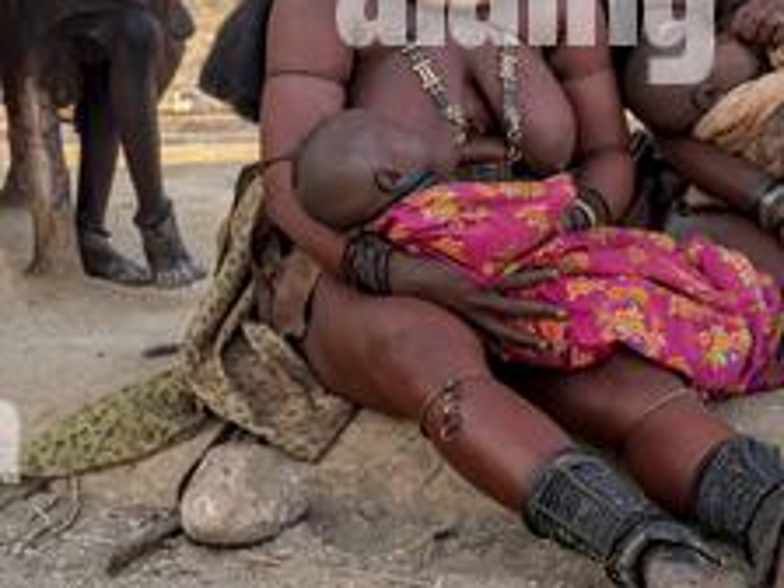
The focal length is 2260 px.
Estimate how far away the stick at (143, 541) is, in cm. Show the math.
Opposite edges: (104, 570), (180, 520)
Actual size ≈ 16.0 cm
Size in pixels = √((180 - 104)² + (570 - 520)²) = 91 px
Distance from the camera = focal length · actual size / size in pixels = 2260 · 16.0 / 91 = 397.4 cm
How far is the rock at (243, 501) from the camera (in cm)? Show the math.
Opposite edges: (178, 501), (310, 501)
Actual size ≈ 23.1 cm
Size in pixels = 310 - 178 = 132 px
Distance from the camera = focal length · actual size / size in pixels = 2260 · 23.1 / 132 = 395.5 cm
